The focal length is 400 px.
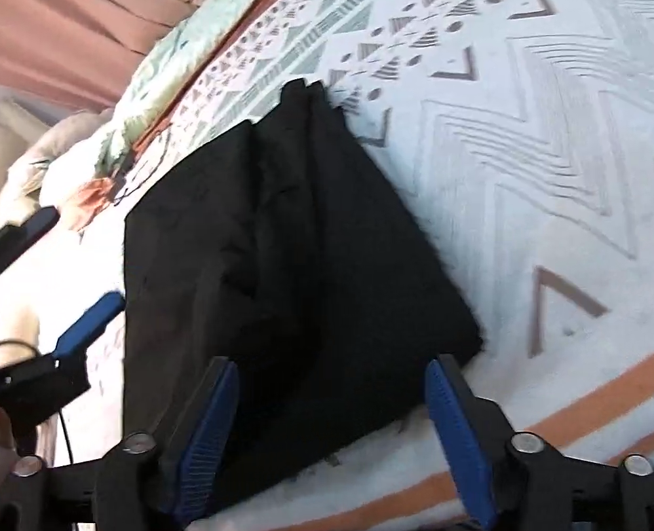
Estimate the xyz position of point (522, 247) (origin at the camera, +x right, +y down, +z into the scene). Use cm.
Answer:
(9.5, -0.8, 18.0)

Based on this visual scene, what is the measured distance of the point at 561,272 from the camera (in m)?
0.161

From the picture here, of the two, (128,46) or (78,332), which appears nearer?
(78,332)

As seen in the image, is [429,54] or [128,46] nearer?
[429,54]

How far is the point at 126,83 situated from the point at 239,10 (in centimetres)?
90.3

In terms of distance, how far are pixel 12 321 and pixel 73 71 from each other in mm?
1146

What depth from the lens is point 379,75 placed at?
0.335 metres

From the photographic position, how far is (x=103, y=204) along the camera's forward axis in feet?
3.512

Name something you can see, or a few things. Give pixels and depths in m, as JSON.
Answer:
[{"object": "blanket", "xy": [620, 107], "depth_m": 0.160}]

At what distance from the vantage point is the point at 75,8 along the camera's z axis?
3.758 ft

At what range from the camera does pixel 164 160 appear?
788mm

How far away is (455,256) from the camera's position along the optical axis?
0.206 m

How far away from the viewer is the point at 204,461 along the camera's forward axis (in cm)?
8.1

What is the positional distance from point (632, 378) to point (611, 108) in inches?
5.47

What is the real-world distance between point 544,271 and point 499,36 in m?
0.192

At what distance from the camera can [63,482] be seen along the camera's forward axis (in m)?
0.062

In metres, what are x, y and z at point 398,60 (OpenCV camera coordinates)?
(0.063, -0.183, 0.326)

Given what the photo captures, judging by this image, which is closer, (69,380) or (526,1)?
(69,380)
